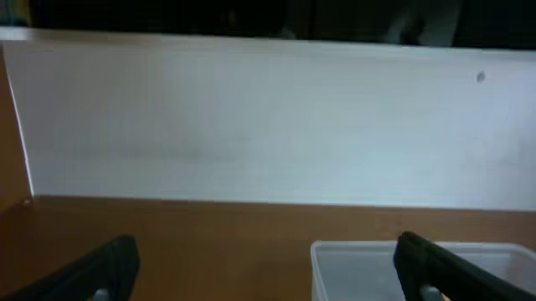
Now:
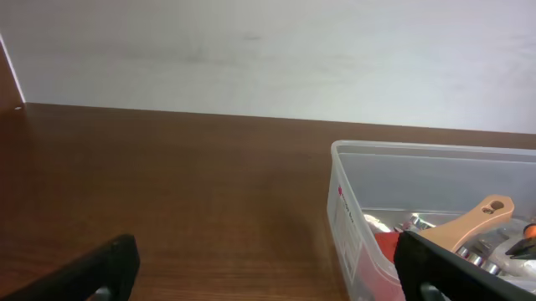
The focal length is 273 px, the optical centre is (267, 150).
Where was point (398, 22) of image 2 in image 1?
[365, 122]
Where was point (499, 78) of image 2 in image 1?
[457, 163]
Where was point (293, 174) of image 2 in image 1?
[281, 264]
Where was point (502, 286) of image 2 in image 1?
on the gripper
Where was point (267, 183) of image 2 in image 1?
[257, 276]
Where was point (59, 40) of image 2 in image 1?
[74, 141]
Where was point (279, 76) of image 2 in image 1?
[267, 167]
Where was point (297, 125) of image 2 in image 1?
[285, 211]
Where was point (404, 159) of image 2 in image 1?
[375, 255]
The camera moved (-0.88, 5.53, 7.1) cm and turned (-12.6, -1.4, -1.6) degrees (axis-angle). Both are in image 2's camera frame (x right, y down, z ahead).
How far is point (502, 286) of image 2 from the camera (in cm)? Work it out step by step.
Match in image 1: it moves with the camera, so can't triangulate
Estimated depth ≈ 5.9 cm
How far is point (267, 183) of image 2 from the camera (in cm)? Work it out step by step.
Match in image 1: (257, 276)
Lens distortion: small
Without the rotation = (257, 276) rotated by (12.6, 1.4, 1.6) degrees = (262, 209)
Disparity in y = 209 - 183 = 26 px
Pixels from centre = 209 - 150 = 59 px
Depth = (focal length × move down - pixels from centre × move ahead) / disparity = (273 × 5.53 - 59 × 7.1) / 26 = (1509.69 - 418.9) / 26 = 1090.79 / 26 = 42.0 cm
